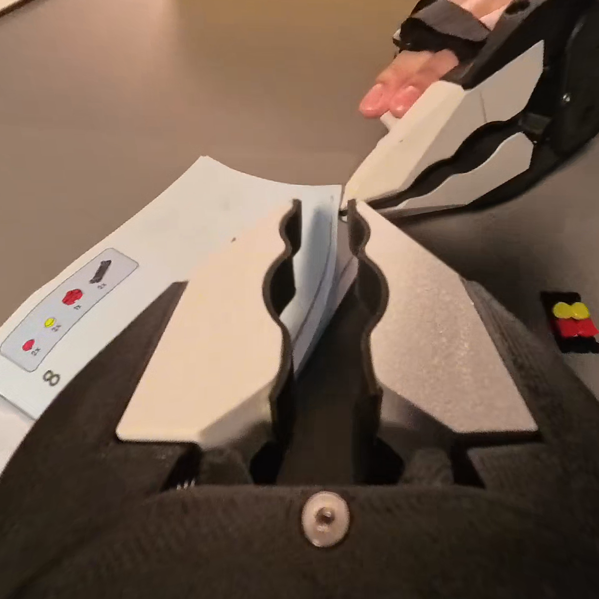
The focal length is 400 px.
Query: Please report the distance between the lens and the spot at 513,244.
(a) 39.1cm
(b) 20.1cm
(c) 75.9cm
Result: (b) 20.1cm
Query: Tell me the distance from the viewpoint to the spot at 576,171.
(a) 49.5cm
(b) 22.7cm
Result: (b) 22.7cm
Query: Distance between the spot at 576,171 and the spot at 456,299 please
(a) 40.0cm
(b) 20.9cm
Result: (b) 20.9cm
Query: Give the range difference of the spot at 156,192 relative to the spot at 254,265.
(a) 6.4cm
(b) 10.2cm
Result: (b) 10.2cm
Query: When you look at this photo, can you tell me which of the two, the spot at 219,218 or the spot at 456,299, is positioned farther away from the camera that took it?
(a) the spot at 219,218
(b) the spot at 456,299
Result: (a) the spot at 219,218
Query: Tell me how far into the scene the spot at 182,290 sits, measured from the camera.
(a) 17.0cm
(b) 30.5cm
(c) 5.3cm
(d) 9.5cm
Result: (d) 9.5cm
